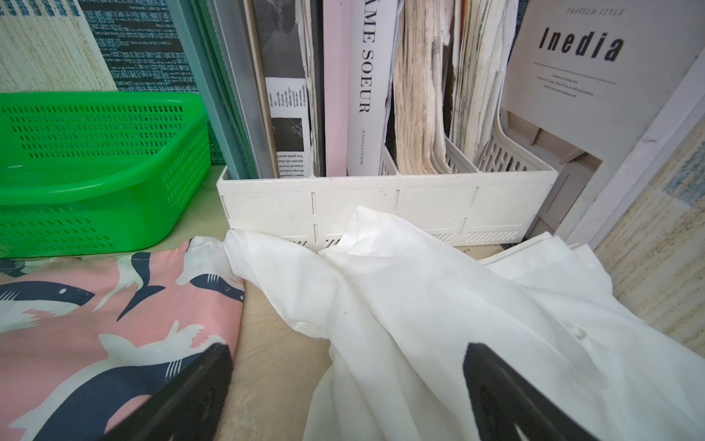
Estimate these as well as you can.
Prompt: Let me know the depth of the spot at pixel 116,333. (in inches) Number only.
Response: 8.0

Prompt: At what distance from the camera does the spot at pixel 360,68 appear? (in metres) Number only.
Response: 0.238

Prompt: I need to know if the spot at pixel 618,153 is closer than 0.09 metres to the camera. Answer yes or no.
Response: no

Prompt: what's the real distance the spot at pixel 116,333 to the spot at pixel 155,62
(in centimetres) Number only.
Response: 36.5

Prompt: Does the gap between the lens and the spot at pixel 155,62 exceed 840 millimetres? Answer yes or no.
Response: no

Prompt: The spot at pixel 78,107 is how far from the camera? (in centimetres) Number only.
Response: 36.6

